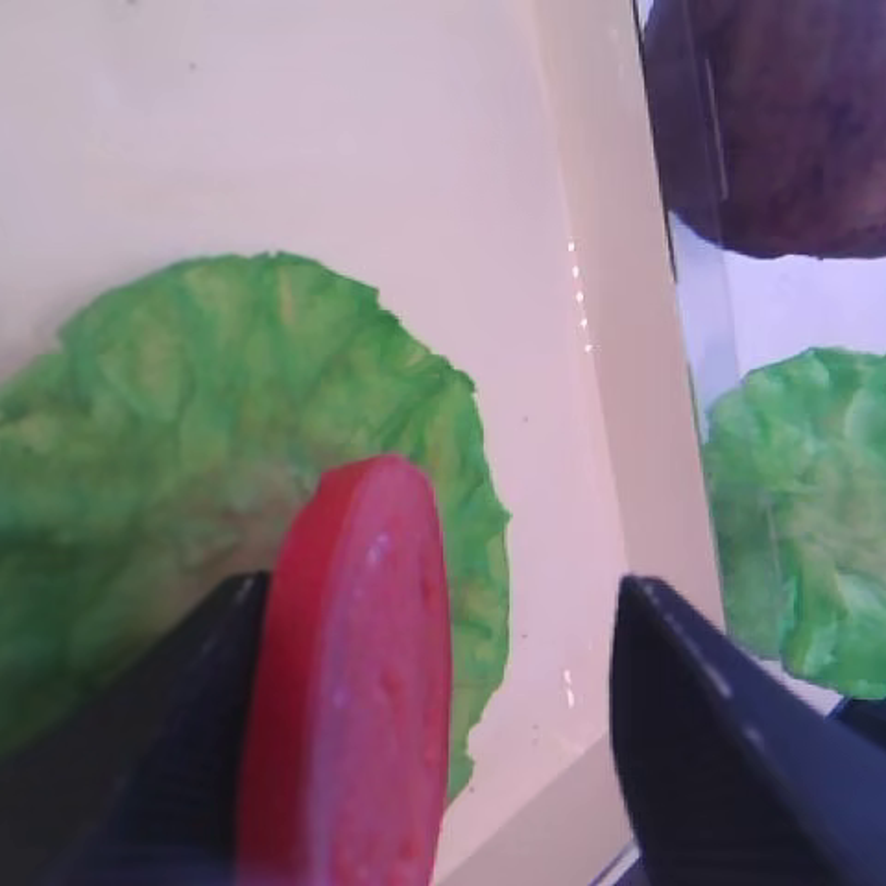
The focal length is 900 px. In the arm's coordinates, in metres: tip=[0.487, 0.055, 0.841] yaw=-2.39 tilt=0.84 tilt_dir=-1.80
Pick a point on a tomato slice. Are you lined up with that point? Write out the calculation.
Tomato slice: pixel (355, 682)
Going straight down, the gripper lands at: (273, 580)
Offset right in the image ≈ -0.018 m, ignoring height (the point only appears right of the landing spot because of the viewpoint)
Offset up in the image ≈ -0.006 m
Image right, in the arm's axes = (cos(yaw), sin(yaw)) = (cos(-2.39), sin(-2.39)) = (-0.731, -0.683)
Image up, in the arm's axes = (-sin(yaw), cos(yaw)) = (0.683, -0.731)
Move = offset right × image right + offset up × image up = -0.018 × (-0.731, -0.683) + (-0.006) × (0.683, -0.731) = (0.009, 0.017) m
Goal = tip + move = (0.487, 0.055) + (0.009, 0.017) = (0.496, 0.072) m
Length of the move = √(0.009² + 0.017²) = 0.019 m
Lined up (within 0.02 m)? 0.019 < 0.02, so yes
